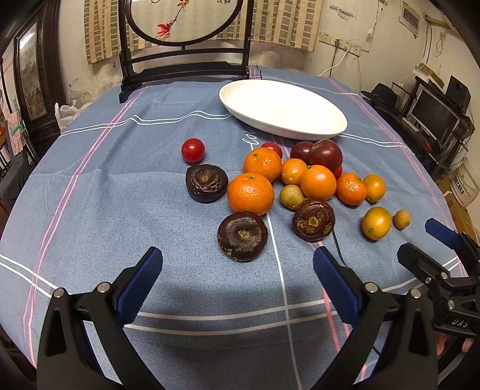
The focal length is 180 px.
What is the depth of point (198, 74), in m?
0.420
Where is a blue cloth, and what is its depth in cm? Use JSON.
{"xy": [120, 186], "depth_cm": 19.6}
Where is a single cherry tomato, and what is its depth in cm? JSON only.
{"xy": [193, 150], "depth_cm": 21.7}
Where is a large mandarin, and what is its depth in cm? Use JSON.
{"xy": [250, 193], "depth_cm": 16.3}
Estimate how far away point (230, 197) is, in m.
0.168
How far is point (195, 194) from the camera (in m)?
0.185
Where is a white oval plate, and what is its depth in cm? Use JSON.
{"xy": [282, 108], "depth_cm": 34.8}
